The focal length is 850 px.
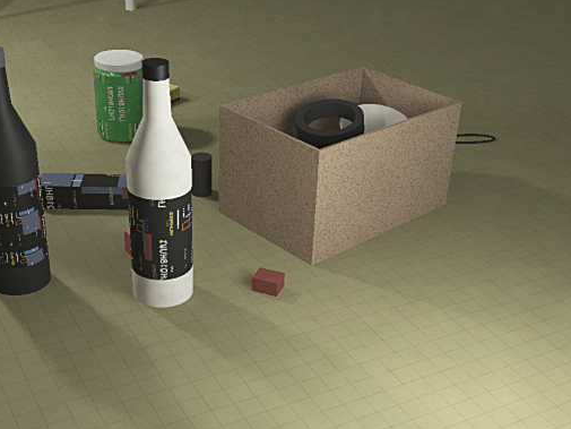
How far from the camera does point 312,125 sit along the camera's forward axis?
1363 millimetres

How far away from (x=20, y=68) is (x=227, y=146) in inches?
31.04

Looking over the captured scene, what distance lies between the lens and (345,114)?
4.223 feet

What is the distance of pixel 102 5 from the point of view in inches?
90.44

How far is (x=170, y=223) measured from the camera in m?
1.01

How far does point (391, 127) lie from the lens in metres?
1.18

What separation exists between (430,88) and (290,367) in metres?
1.02

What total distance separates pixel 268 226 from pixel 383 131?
8.26 inches

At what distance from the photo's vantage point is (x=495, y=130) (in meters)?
1.64

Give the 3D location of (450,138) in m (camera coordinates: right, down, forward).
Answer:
(0.249, -0.114, 1.292)

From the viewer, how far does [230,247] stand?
120.3 cm

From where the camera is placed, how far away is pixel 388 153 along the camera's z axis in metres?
1.20

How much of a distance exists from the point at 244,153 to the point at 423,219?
301mm

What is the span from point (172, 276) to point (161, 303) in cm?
4.1

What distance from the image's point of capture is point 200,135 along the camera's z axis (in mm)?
1554

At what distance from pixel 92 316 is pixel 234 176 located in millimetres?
313

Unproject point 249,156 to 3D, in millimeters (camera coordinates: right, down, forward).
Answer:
(-50, -80, 1200)

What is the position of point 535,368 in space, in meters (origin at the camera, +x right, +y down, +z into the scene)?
(0.293, 0.180, 0.986)
